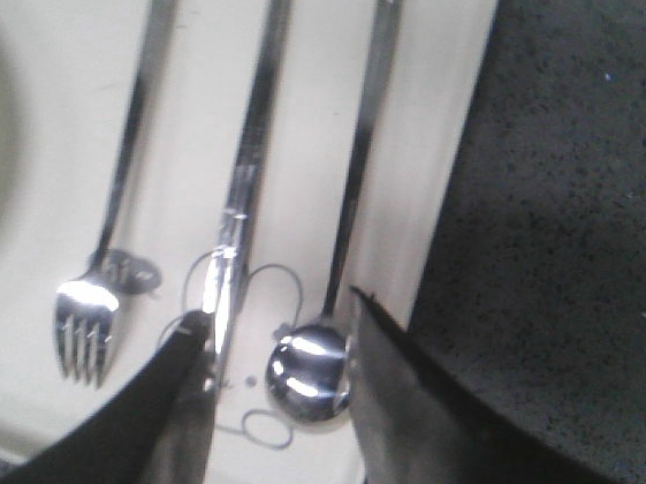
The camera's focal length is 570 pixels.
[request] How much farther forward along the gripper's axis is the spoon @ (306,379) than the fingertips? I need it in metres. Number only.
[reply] 0.083
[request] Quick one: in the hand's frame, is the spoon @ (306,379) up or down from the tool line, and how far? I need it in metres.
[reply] down by 0.073
